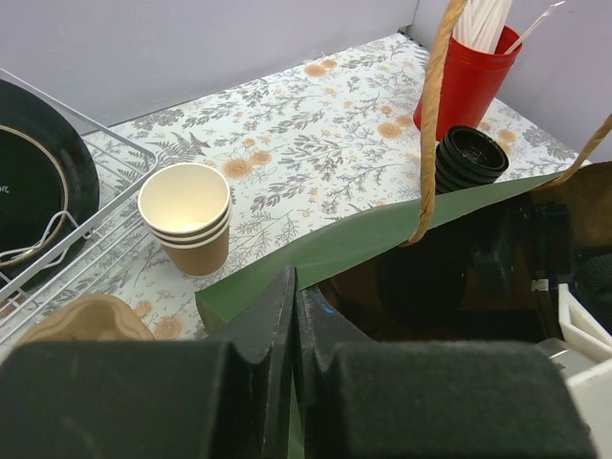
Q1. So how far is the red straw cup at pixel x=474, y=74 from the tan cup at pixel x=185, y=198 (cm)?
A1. 42.3

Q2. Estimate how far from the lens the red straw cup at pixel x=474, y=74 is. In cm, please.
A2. 51.4

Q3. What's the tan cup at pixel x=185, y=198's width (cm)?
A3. 8.8

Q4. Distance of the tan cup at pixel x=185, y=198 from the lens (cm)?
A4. 39.2

